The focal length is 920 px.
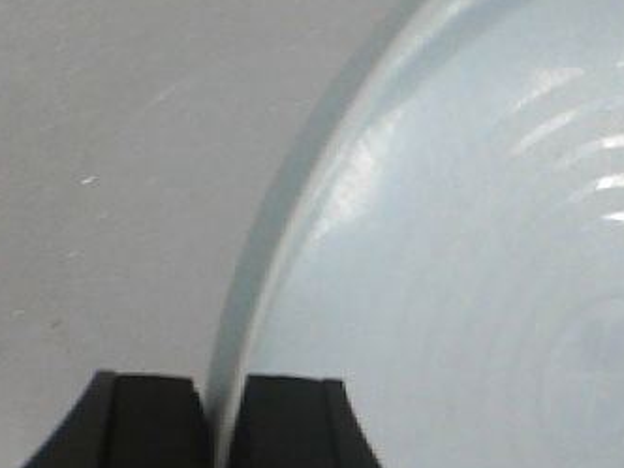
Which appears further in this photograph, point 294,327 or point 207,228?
point 207,228

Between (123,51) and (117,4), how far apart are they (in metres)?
0.012

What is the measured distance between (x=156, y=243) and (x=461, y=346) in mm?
105

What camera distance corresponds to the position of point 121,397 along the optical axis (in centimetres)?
10.6

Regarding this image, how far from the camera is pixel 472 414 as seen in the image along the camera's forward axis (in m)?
0.163

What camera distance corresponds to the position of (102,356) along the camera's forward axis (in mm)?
236

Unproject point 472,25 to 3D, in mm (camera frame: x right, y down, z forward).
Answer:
(25, -32, 147)

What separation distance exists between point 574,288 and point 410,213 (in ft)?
0.128

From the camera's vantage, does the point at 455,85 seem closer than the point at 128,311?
Yes

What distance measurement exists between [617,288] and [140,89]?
0.125m

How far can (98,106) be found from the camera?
0.759 ft

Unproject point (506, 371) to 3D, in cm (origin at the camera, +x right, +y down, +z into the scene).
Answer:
(3.3, 2.4, 16.4)

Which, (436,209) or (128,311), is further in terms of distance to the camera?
(128,311)

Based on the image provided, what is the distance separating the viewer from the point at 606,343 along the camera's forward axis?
0.575 feet

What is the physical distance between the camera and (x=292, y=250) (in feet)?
0.450

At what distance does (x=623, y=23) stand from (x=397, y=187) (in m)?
0.052

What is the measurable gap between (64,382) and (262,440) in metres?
0.147

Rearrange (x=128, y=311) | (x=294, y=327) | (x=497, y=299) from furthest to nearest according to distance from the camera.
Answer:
(x=128, y=311), (x=497, y=299), (x=294, y=327)

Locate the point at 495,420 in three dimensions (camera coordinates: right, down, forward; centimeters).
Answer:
(3.2, 3.2, 16.5)

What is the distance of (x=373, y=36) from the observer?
0.252m

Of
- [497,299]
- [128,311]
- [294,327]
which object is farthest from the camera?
[128,311]

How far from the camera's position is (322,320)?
0.142m

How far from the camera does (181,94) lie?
9.37 inches
